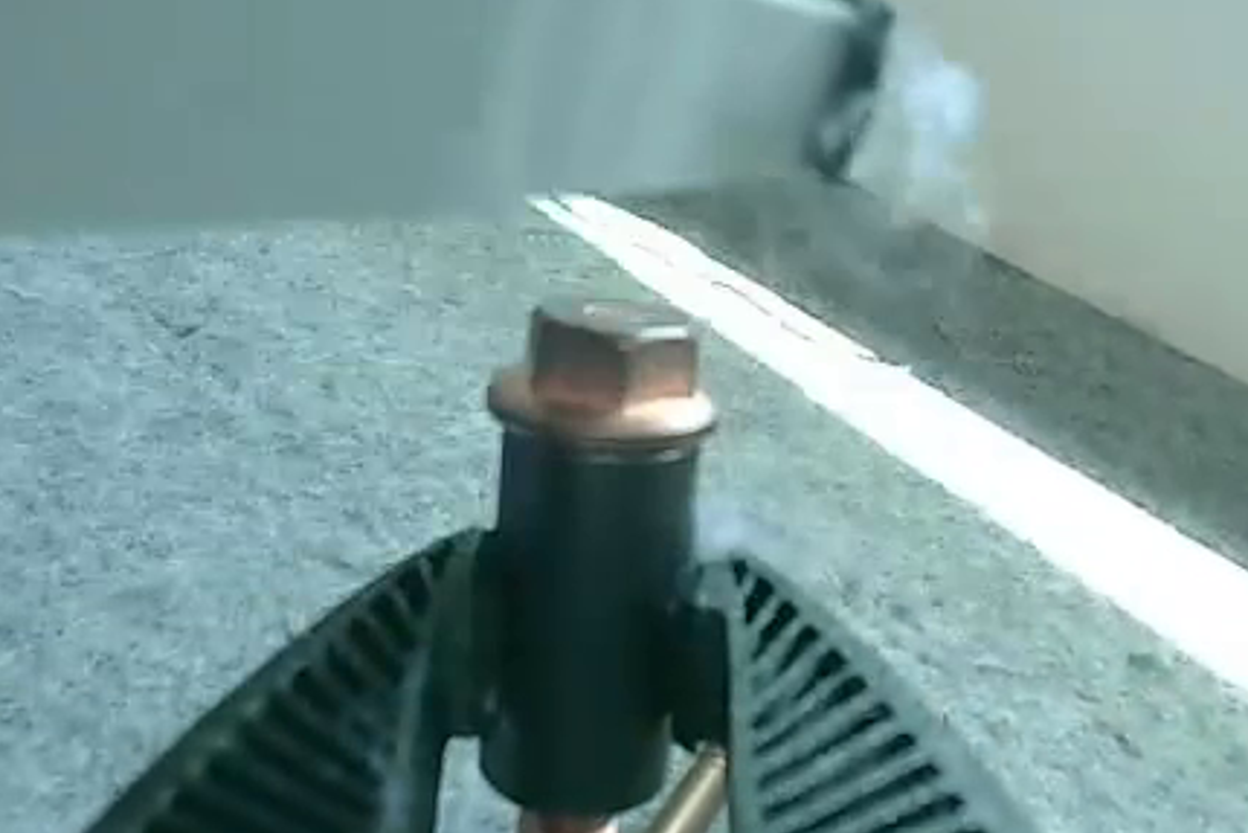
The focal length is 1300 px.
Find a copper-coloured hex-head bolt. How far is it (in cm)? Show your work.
Location: (608, 372)
Opposite edges: (602, 300), (602, 442)
Span in pixels = 442 - 300 = 142 px
Real span ~ 1.2 cm
Distance from the camera = focal length * real span / span in pixels = 1300 * 1.2 / 142 = 11.0 cm
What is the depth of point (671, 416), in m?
0.11
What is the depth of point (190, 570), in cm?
30.2
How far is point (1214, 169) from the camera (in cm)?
46.4
